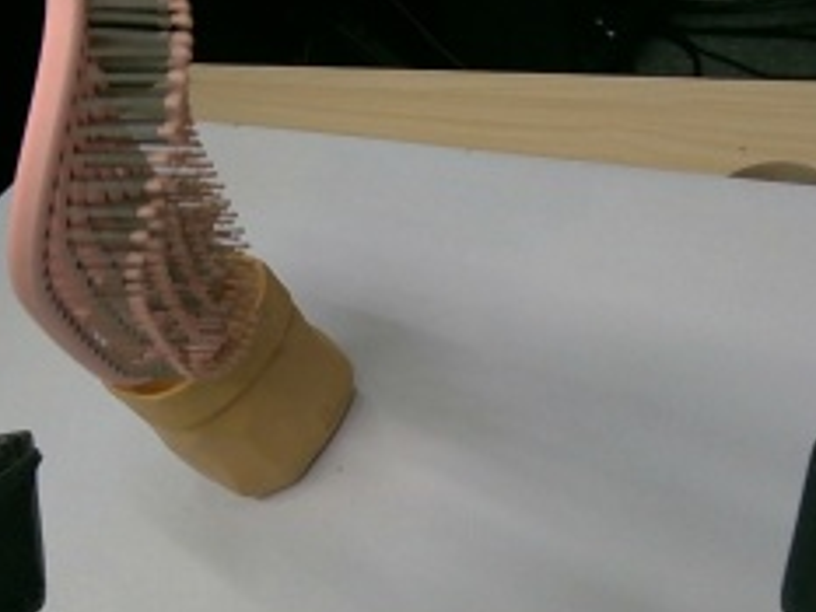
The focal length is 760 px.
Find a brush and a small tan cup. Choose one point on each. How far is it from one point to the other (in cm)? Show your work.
Brush: at (141, 285), depth ≈ 19.1 cm
Small tan cup: at (250, 421), depth ≈ 29.2 cm
Offset in the image plane ≈ 4.1 cm
Depth offset = 29.2 - 19.1 = 10.1 cm
Total distance = sqrt(offset in the image plane^2 + depth offset^2) = sqrt(4.1^2 + 10.1^2) = 10.9 cm
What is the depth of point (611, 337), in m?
0.306
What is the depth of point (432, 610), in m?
0.266
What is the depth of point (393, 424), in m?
0.323
